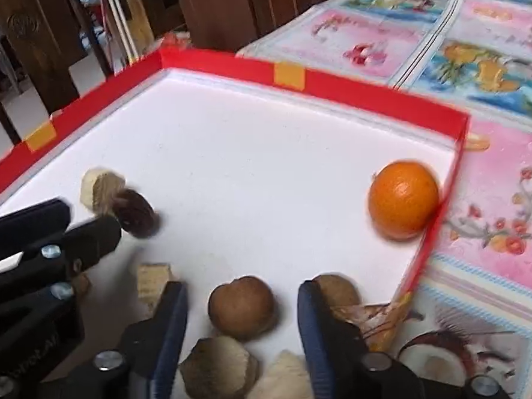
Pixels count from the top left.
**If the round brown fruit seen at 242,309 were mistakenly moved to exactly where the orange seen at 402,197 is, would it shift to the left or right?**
right

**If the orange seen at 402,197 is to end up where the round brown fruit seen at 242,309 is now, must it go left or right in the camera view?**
left

